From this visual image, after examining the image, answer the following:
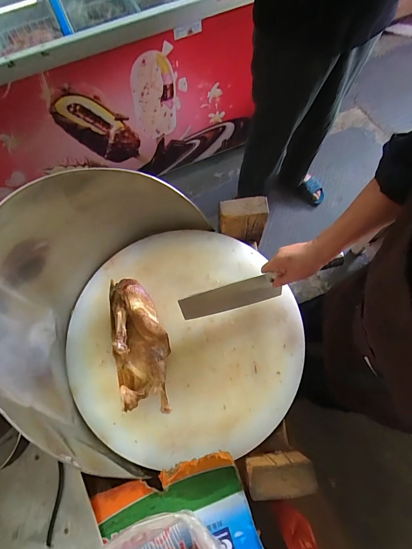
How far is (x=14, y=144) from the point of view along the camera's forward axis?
1134mm

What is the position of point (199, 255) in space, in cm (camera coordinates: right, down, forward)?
(-1.5, -4.3, 69.4)

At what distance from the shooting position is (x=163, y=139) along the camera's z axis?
1.47 meters

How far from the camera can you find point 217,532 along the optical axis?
1.578 feet

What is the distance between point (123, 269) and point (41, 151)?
2.772ft

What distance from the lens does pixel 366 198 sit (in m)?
0.46

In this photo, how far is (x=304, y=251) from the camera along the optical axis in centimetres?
52.5

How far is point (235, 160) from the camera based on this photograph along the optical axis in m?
1.84

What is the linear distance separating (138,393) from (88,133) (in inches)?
43.08

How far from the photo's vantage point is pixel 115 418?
0.58 metres

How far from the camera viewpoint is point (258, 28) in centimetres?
86.0

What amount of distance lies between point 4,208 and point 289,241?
5.038 feet

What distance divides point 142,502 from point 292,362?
35.1cm

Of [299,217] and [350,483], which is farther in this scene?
[299,217]

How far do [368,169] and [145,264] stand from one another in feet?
5.30

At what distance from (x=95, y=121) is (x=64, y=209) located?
2.856 feet

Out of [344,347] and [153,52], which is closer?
[344,347]

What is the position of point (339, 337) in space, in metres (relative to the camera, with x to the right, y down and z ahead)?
(0.289, 0.136, 0.664)

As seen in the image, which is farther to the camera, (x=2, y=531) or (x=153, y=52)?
(x=153, y=52)

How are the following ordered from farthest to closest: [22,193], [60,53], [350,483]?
[350,483] → [60,53] → [22,193]

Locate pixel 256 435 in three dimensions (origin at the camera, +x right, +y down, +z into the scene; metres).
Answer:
(0.092, 0.292, 0.557)

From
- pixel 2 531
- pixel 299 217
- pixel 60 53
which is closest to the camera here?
pixel 2 531

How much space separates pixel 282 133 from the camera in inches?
44.59
